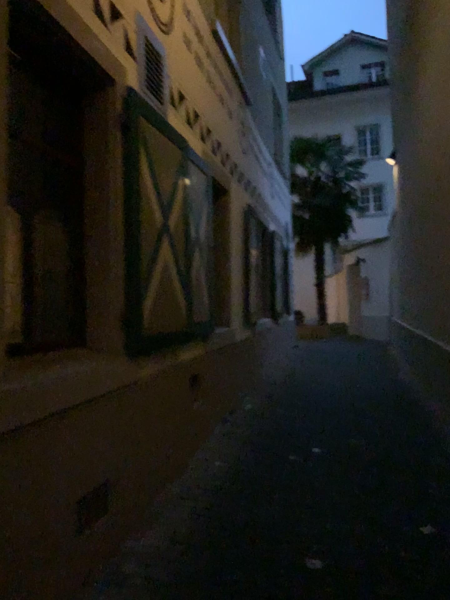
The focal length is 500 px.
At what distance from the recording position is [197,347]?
4223 mm

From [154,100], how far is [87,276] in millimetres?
1263

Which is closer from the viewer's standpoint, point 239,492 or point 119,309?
point 119,309

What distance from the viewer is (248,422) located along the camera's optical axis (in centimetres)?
488

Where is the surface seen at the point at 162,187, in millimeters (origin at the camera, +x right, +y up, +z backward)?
(-405, 689, -3264)

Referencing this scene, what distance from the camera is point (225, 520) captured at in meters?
2.88

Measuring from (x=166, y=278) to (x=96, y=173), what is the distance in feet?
2.74

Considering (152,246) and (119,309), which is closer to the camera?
(119,309)

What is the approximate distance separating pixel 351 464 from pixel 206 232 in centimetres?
221

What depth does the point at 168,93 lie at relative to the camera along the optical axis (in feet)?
12.3

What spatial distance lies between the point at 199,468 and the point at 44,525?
1.78 metres

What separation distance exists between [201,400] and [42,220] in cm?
242

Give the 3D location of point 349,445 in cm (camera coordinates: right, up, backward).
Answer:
(105, -127, -420)

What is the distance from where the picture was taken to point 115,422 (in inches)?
105

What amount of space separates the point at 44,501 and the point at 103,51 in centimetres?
218

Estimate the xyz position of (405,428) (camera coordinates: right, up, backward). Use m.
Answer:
(1.64, -1.23, -4.55)

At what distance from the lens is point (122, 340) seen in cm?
279

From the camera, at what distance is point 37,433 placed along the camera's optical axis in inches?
77.8

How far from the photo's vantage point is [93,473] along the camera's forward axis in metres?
2.42

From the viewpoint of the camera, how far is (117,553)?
8.47 feet
